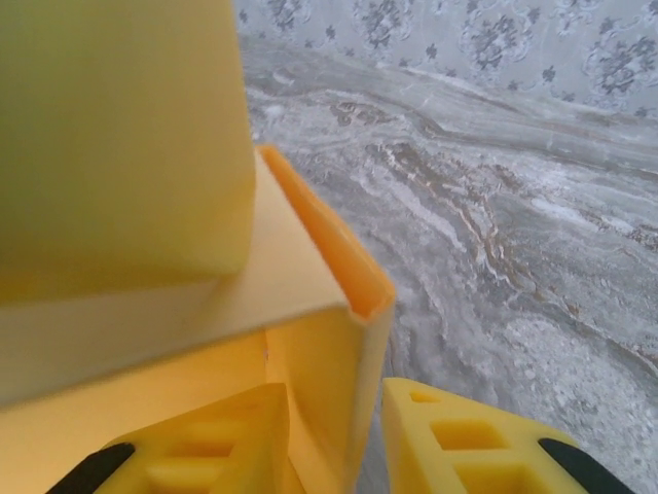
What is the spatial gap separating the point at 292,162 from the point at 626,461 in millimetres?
220

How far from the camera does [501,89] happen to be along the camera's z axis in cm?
38.3

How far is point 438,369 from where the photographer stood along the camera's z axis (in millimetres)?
154

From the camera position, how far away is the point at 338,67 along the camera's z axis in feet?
1.325

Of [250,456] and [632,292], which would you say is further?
[632,292]

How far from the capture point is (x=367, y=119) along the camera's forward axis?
317 mm

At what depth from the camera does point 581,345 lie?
166mm

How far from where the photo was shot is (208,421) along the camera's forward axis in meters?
0.072

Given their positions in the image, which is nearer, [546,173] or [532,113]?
[546,173]

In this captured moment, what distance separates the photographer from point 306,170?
0.256m

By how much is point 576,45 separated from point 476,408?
40.4 cm

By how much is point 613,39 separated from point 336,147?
274mm

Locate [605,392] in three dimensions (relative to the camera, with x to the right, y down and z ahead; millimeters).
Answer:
(104, 55, 150)

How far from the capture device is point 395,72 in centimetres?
40.2

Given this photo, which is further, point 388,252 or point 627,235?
point 627,235

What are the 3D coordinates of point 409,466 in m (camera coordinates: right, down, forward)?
(0.013, 0.036, 0.065)

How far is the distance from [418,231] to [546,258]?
0.066 m

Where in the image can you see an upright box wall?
[339, 340]
